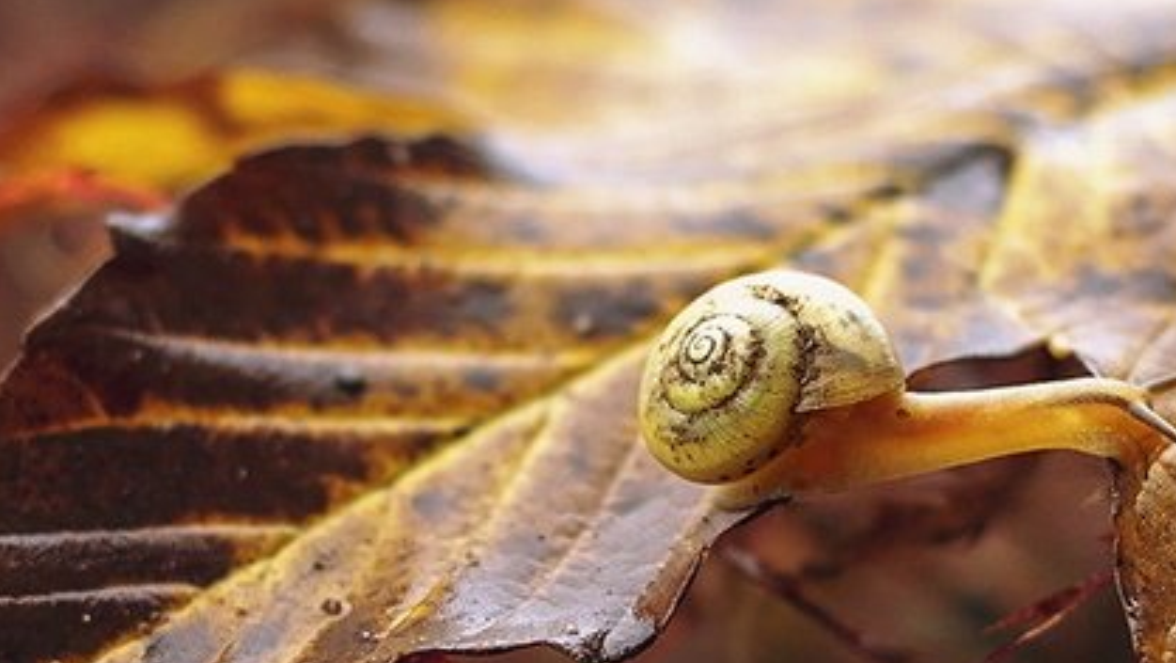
Q1. Depth to the snail shell, please. I need it in millimeters.
A1. Its depth is about 173 mm.

Q2. Checking: how far is the surface at column 791, row 359 from my camera right now (millimeters)?
A2. Around 174 mm.

Q3. Depth to the surface at column 404, row 277, please. I need it in millimeters.
A3. About 193 mm.

Q4. What's the z-distance of the surface at column 365, row 579 from the camera (millimeters)?
A4. 175 mm.

